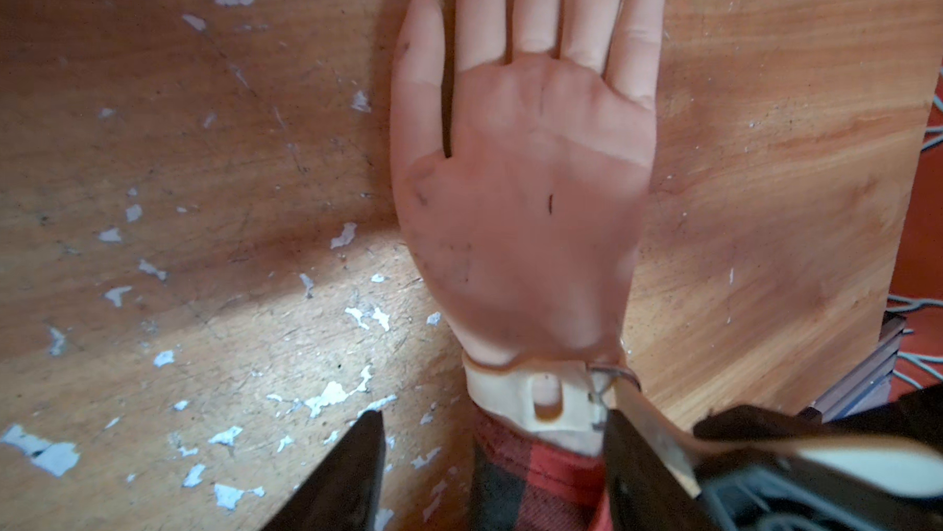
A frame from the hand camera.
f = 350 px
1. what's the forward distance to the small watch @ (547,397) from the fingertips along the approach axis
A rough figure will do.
2 centimetres
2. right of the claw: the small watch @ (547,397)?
yes
